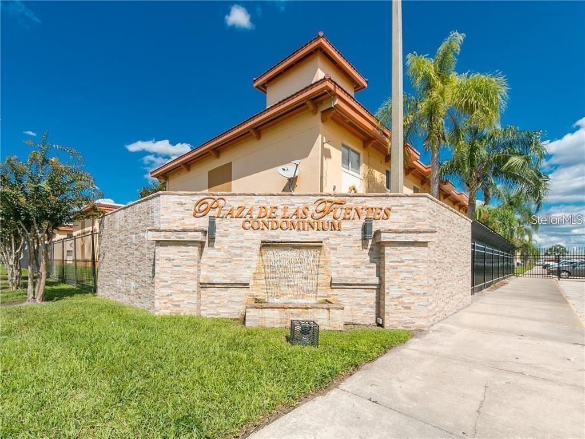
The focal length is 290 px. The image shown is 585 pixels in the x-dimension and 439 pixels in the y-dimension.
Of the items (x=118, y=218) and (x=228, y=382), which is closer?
(x=228, y=382)

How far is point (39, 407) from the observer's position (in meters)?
3.38

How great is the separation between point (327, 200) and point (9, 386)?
271 inches

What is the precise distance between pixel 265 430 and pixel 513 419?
117 inches

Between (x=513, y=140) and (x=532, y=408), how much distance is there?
16275 mm

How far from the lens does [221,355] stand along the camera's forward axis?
4938 millimetres

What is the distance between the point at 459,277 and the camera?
1006 centimetres

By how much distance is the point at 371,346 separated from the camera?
5.74 m

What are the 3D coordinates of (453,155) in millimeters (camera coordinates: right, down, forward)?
(8504, -3359, 15305)

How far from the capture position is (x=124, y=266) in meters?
9.98

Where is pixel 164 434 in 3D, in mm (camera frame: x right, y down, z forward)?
(-1290, 2175, 2926)

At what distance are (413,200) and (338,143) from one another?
13.6 ft

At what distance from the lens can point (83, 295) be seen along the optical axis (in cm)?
1199

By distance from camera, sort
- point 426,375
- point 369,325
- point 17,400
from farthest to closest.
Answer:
point 369,325 → point 426,375 → point 17,400

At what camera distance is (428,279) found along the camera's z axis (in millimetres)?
7516

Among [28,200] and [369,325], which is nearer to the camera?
[369,325]

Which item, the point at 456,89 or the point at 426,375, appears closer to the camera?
the point at 426,375

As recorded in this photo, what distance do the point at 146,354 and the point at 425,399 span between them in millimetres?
4325

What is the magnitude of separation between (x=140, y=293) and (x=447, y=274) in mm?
9496

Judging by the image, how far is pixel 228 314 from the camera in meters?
7.87

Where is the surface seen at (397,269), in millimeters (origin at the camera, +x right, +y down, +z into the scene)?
(2700, 1277, 7422)

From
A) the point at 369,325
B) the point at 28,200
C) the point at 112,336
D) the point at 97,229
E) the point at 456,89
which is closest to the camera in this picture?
the point at 112,336

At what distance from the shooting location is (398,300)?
7.38 m
